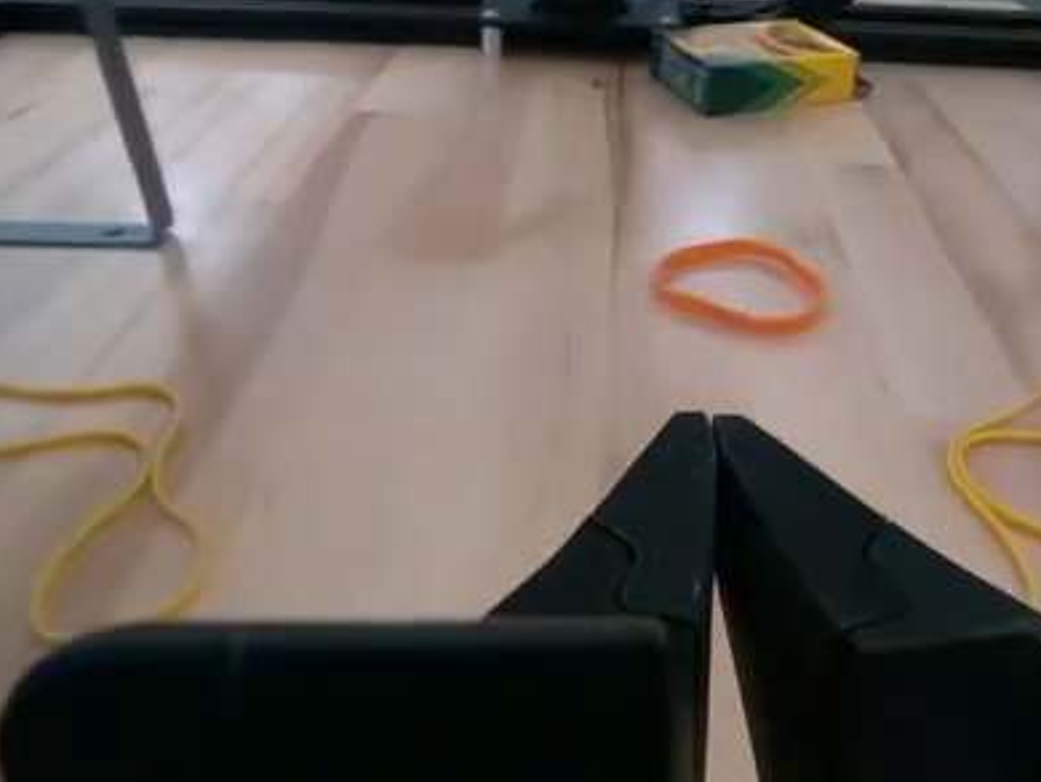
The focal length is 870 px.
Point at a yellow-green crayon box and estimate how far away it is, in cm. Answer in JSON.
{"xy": [748, 65], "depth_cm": 46.3}
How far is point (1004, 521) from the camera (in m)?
0.23
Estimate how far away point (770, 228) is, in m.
0.36
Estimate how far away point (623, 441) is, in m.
0.25
